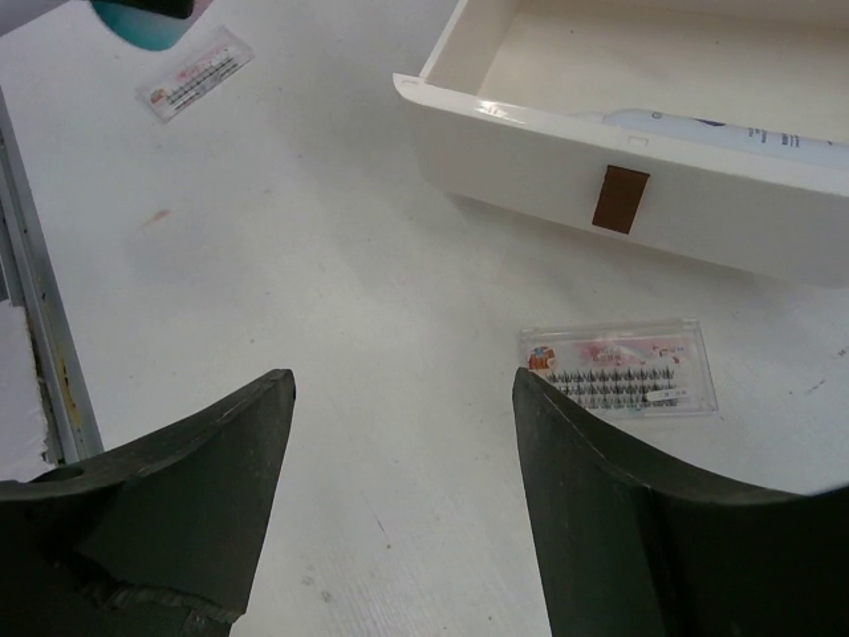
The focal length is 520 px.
The sideways direction that takes the gripper away from the pulled-out white drawer @ x=514, y=67 is left.
Going from the pulled-out white drawer @ x=514, y=67 to the white bottle @ x=726, y=136 in camera left/right, up/down and forward/back terms: 3.5 inches to the right, 3.3 inches down and 4.0 inches back.
